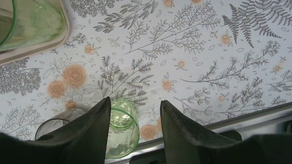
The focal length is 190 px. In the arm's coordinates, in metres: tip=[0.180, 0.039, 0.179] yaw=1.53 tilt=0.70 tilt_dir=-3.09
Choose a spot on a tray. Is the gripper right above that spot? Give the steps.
Tray: at (65, 33)
Spot straight below the gripper: (145, 72)
Gap right in the image ≈ -0.129 m
Gap up in the image ≈ 0.064 m
Image right, in the arm's axes = (cos(yaw), sin(yaw)) = (cos(1.53), sin(1.53)) = (0.041, 0.999)
Image up, in the arm's axes = (-sin(yaw), cos(yaw)) = (-0.999, 0.041)
Move = gap right * image right + gap up * image up = -0.129 * (0.041, 0.999) + 0.064 * (-0.999, 0.041) = (-0.069, -0.126) m
Goal = tip + move = (0.180, 0.039) + (-0.069, -0.126) = (0.111, -0.087) m
Distance to move = sqrt((-0.069)^2 + (-0.126)^2) = 0.144 m
Lined up (within 0.02 m)? 0.144 >= 0.02, so no
